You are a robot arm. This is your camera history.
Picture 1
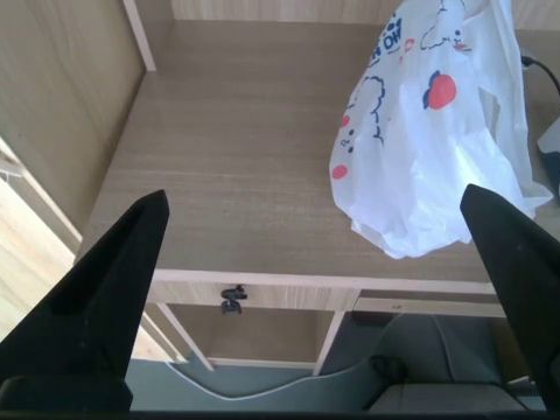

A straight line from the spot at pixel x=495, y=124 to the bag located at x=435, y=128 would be 8.5 in long.
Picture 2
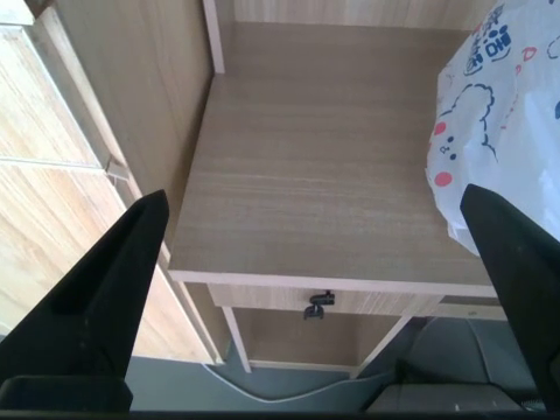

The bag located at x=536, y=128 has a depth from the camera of 12.4 in.
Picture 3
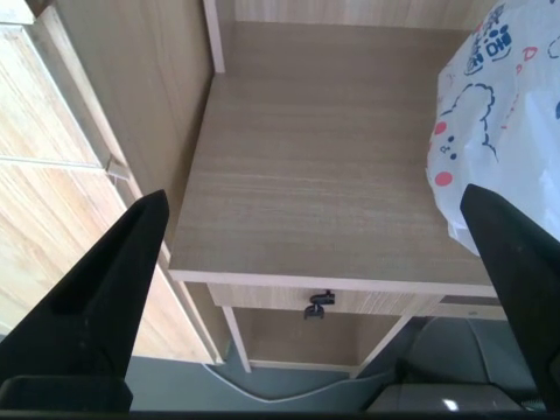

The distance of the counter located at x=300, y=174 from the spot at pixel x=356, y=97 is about 6.7 in.
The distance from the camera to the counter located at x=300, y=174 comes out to 18.9 in.
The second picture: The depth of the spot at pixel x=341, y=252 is 16.5 in.
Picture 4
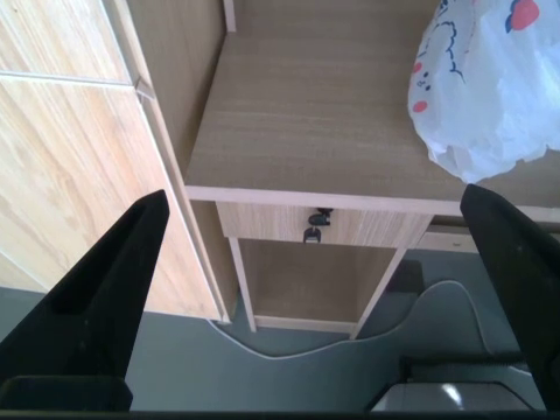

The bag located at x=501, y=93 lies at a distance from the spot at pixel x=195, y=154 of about 13.6 in.
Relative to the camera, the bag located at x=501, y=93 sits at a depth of 14.6 in.
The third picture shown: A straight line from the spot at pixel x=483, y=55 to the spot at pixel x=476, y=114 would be 2.8 in long.
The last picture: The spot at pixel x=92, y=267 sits 3.6 in from the camera.
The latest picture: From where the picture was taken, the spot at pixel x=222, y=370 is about 40.2 in away.
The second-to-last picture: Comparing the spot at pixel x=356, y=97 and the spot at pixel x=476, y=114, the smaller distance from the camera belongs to the spot at pixel x=476, y=114.
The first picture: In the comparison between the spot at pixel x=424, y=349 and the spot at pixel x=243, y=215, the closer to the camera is the spot at pixel x=243, y=215.
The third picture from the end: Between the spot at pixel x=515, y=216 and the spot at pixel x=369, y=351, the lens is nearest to the spot at pixel x=515, y=216.
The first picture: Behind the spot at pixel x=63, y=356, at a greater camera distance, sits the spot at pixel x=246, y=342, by 34.0 in.
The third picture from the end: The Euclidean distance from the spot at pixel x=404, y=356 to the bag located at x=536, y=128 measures 34.2 in.
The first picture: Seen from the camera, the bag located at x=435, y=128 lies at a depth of 11.7 in.
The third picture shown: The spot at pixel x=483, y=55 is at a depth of 15.8 in.
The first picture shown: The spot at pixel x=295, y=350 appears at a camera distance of 36.8 in.
